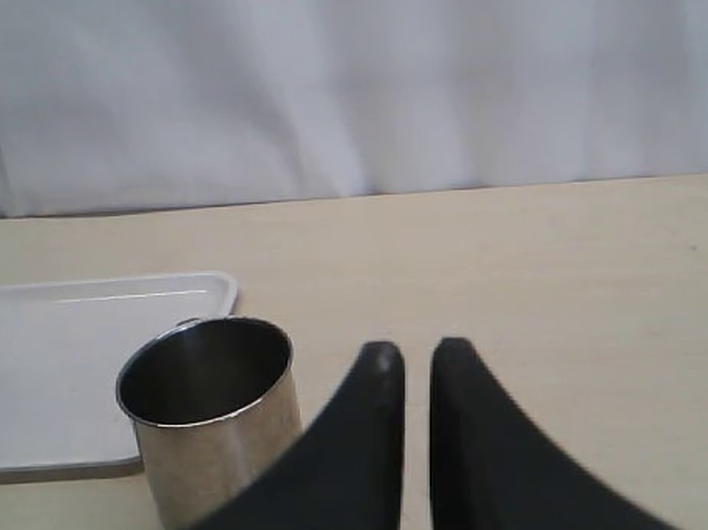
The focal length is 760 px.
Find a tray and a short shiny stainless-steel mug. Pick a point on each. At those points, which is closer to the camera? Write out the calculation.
Tray: pixel (10, 368), depth: about 51.6 cm
Short shiny stainless-steel mug: pixel (209, 391), depth: about 40.9 cm
Comparison: 40.9 < 51.6
Answer: short shiny stainless-steel mug
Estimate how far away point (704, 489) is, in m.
0.37
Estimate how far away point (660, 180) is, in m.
0.70
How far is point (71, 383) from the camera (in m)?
0.49
